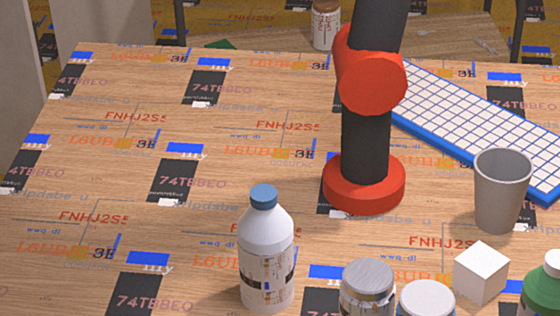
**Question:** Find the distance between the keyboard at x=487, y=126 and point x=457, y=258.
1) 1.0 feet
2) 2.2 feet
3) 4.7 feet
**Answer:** 1

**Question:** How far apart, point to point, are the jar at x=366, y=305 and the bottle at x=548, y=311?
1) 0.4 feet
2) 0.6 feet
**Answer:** 2

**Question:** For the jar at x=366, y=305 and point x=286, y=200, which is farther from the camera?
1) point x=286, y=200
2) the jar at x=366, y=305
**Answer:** 1

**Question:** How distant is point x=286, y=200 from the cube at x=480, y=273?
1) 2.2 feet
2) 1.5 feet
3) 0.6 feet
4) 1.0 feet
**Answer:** 4

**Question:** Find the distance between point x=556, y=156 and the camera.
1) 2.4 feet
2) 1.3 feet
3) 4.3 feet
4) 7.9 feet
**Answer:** 3

